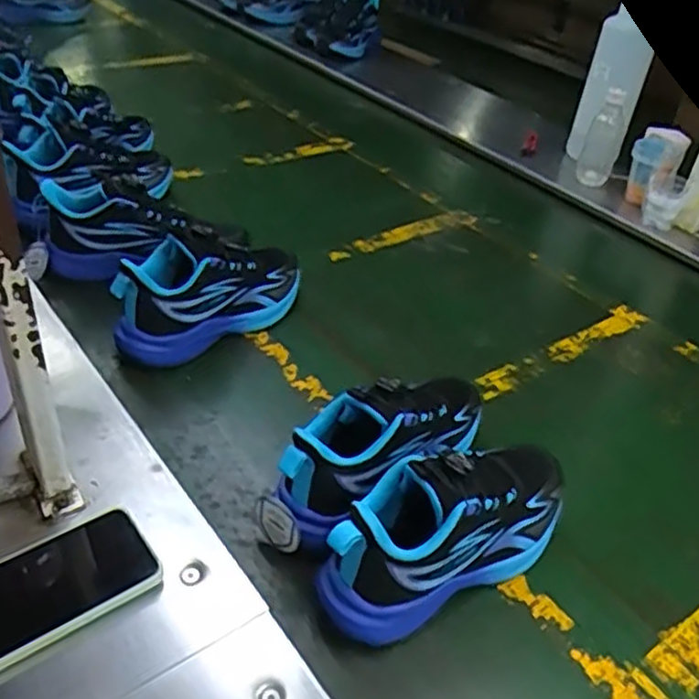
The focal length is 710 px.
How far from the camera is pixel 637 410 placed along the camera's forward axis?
74.5cm

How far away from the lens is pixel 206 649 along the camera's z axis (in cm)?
48.0

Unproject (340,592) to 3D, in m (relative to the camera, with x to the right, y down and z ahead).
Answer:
(-0.006, 0.166, 0.488)

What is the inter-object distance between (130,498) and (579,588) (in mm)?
365

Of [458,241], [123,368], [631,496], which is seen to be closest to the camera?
[631,496]

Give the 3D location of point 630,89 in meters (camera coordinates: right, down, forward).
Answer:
(0.454, -0.420, 1.151)

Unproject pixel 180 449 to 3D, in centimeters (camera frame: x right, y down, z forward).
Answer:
(-15.3, 9.1, 64.8)

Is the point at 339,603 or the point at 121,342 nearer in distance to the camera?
the point at 339,603

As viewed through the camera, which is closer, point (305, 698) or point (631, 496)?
point (305, 698)

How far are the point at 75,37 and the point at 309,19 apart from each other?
0.55m

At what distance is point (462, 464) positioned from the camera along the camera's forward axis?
50.5 cm

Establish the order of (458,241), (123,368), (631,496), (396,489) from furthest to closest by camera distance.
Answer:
(458,241), (123,368), (631,496), (396,489)

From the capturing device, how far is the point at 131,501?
1.873 ft

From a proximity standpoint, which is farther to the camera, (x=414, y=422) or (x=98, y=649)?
(x=414, y=422)

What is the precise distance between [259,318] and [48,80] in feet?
1.82

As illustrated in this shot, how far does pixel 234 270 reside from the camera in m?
0.75

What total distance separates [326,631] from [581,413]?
0.36 m

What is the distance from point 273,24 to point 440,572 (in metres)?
1.54

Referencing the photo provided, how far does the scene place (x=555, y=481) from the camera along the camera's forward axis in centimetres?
59.5

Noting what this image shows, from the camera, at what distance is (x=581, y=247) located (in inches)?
49.37

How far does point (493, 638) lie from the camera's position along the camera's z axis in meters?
0.53

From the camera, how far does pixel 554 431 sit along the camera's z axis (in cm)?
70.6

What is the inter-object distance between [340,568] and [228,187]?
2.446ft
